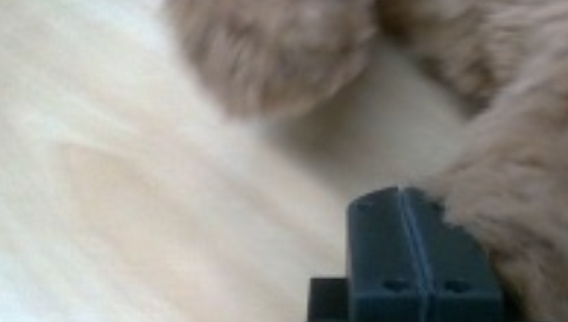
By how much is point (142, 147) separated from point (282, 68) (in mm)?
60

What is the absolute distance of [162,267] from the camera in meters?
0.17

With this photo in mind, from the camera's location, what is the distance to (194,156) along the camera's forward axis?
0.630 ft

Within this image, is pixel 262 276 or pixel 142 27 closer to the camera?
pixel 262 276

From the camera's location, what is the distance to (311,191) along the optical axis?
0.579ft

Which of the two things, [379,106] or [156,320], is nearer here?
[156,320]

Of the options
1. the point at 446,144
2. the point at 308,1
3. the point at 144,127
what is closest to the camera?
the point at 308,1

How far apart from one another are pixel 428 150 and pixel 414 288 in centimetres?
10.3

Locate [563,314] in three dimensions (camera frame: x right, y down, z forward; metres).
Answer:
(0.040, 0.022, 0.087)

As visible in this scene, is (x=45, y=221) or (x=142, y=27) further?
(x=142, y=27)

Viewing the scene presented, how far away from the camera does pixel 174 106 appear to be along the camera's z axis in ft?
0.67

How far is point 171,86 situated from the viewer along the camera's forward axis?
0.21 metres

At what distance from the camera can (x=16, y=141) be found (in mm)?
210

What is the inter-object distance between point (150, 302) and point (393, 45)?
0.11 meters

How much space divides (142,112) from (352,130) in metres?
0.07

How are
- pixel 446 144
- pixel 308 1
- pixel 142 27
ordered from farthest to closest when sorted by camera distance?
pixel 142 27 → pixel 446 144 → pixel 308 1

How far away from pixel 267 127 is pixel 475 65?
0.205ft

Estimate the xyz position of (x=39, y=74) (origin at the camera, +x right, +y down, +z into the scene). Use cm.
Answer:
(-8.2, -2.9, 22.6)

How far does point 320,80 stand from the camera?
6.43 inches

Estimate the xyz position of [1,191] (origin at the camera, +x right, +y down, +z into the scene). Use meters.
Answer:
(-0.084, 0.010, 0.198)

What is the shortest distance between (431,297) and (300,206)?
99 mm

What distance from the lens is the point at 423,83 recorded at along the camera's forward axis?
0.627ft

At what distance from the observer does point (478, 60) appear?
0.17 meters
